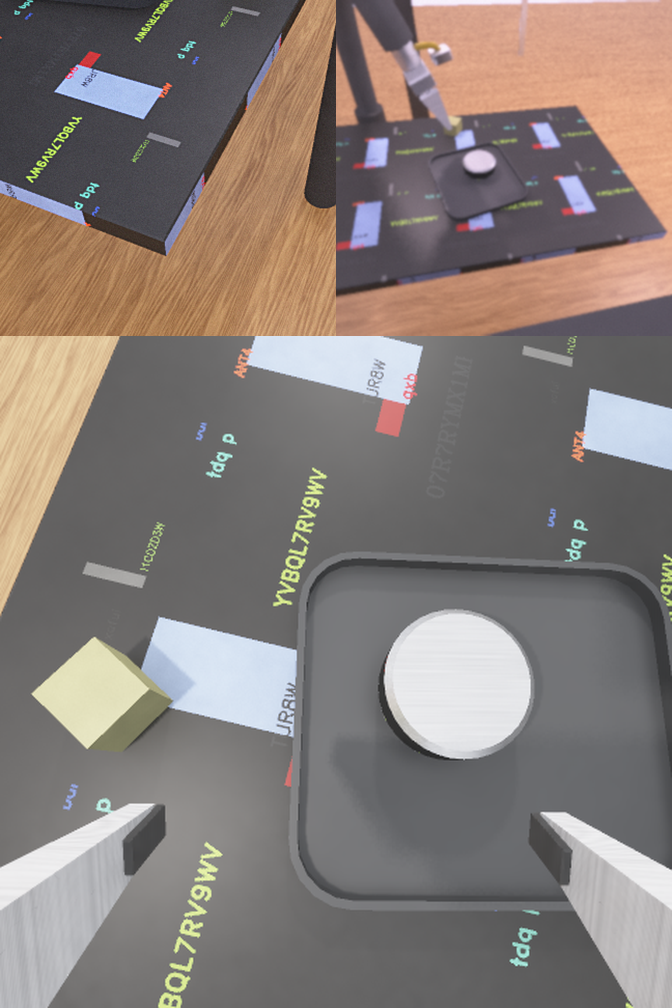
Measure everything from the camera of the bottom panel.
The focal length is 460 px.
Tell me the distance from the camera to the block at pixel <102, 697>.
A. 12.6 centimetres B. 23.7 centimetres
B. 23.7 centimetres
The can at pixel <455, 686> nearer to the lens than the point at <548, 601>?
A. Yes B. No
A. Yes
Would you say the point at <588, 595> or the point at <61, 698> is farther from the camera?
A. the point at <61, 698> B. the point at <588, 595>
B. the point at <588, 595>
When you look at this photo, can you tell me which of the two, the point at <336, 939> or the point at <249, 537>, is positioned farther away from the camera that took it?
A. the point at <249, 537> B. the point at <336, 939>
A. the point at <249, 537>
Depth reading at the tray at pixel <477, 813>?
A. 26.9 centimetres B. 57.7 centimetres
A. 26.9 centimetres
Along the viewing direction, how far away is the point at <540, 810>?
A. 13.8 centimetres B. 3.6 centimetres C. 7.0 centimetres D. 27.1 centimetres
D. 27.1 centimetres
